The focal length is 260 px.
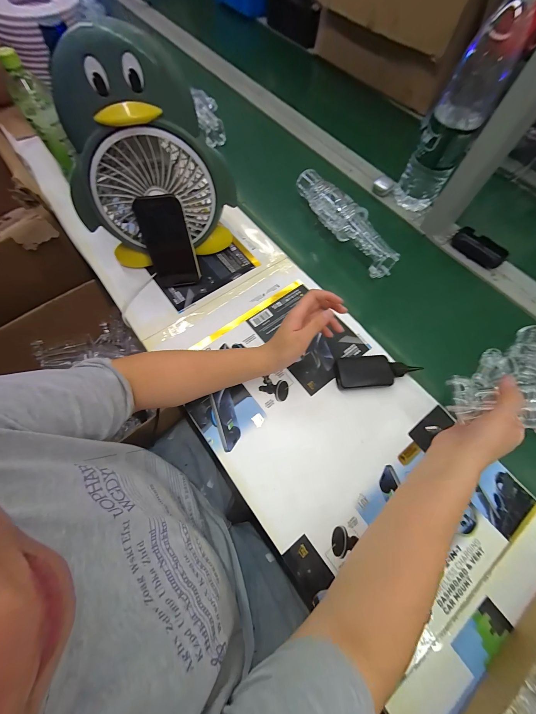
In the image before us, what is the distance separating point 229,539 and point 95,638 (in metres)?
0.304

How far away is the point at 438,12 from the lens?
0.628 m

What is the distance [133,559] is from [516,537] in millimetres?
495

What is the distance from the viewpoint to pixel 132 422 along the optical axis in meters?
0.602

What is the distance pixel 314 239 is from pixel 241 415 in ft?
1.498

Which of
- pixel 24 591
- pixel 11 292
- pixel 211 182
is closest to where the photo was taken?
pixel 24 591

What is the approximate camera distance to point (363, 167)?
2.218ft

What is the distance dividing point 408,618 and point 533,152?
3.346 feet

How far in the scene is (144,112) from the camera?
344 mm

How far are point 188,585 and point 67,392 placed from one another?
241mm

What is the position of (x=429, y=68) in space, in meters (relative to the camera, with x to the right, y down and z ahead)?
(0.435, -0.777, 0.728)

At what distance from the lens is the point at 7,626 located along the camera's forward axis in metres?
0.160

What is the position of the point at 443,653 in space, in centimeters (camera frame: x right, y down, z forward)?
(21.3, 36.1, 30.7)

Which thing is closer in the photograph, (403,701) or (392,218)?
(403,701)

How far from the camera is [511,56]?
0.422 metres

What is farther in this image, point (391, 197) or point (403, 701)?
point (391, 197)

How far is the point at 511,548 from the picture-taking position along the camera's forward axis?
1.175ft

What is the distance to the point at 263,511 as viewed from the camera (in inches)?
14.08

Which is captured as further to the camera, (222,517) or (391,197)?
(391,197)

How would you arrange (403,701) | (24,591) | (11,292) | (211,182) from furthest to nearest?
(11,292) → (211,182) → (403,701) → (24,591)

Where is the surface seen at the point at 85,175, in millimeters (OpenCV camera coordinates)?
(-272, -268, 390)

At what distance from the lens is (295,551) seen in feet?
1.122

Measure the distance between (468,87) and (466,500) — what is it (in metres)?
0.661
